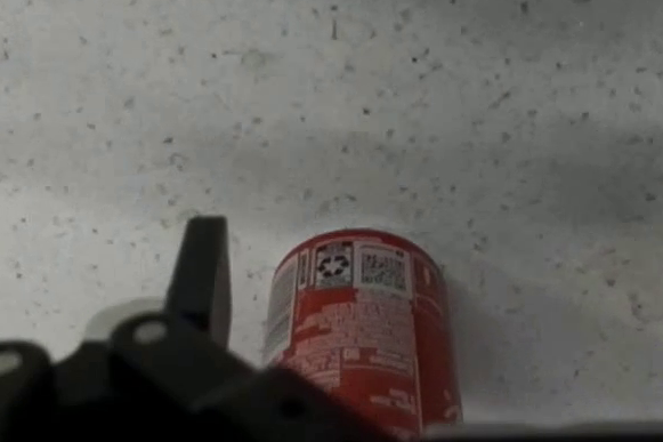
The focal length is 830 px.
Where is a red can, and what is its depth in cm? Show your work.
Location: (366, 308)
Edge pixels: (264, 349), (450, 324)
Apparent size = sqrt((450 - 264)^2 + (349 - 324)^2) = 188 px
Actual size ≈ 5.4 cm
Depth = focal length * actual size / apparent size = 830 * 5.4 / 188 = 23.8 cm
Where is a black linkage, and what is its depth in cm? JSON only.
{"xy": [241, 404], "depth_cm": 9.0}
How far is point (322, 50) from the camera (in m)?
0.229
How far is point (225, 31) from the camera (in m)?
0.228
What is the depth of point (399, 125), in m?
0.240
